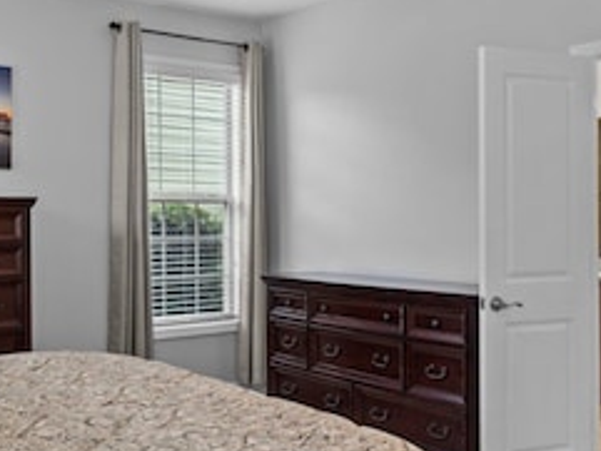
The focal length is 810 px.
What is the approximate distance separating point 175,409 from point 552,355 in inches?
93.7

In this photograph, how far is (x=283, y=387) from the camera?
4.85 metres

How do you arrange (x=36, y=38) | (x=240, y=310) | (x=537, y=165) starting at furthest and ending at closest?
(x=240, y=310) > (x=36, y=38) > (x=537, y=165)

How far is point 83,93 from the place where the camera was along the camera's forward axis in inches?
193

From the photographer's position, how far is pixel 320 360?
459cm

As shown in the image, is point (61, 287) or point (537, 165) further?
point (61, 287)

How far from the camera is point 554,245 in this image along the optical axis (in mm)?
3865

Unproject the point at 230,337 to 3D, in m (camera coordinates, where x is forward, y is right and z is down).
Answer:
(5.59, -0.50, 0.78)

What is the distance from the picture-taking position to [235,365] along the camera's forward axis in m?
5.60

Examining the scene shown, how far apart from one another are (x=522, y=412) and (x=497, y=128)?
1299 millimetres

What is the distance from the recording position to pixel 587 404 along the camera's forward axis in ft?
13.0

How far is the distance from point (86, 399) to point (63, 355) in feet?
2.18

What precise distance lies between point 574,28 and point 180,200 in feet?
8.84

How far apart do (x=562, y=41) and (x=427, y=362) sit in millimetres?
1694

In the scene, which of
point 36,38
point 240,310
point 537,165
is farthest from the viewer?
point 240,310

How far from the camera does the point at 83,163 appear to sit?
492 cm

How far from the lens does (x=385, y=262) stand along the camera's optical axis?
494cm

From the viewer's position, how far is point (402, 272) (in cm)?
484

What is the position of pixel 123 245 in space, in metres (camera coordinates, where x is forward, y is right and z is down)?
(4.94, -1.11, 0.12)

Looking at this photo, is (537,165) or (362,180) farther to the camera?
(362,180)

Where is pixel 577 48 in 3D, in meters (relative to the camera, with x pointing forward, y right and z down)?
(3.89, 1.30, -0.84)

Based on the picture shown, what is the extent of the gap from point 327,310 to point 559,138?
1.53 meters
